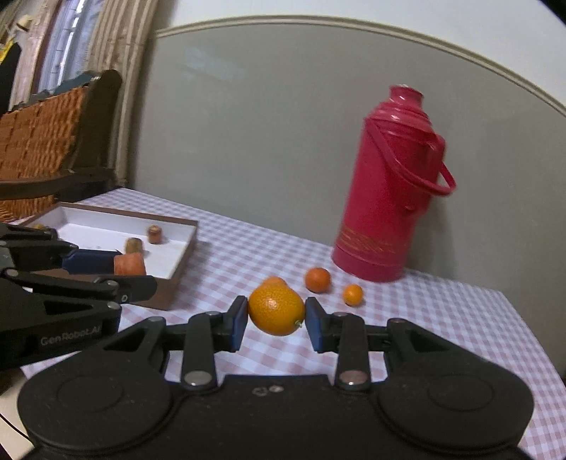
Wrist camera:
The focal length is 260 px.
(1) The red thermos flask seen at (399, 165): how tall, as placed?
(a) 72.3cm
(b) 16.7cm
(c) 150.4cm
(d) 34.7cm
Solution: d
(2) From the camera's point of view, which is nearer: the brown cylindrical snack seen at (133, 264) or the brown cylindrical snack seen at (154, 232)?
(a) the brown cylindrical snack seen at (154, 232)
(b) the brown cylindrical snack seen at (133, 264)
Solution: b
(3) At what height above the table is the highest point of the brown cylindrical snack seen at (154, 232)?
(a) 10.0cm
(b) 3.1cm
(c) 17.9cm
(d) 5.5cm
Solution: b
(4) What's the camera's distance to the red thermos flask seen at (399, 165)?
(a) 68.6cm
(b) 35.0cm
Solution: b
